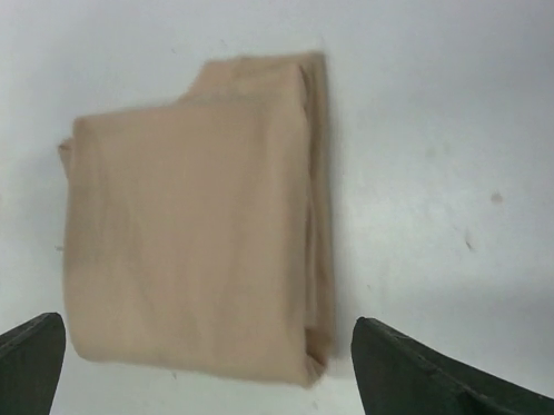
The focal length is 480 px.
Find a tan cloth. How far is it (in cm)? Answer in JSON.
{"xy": [198, 284], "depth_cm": 34.2}
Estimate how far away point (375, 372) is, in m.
0.128
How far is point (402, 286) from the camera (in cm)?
29.9
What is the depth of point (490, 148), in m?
0.268
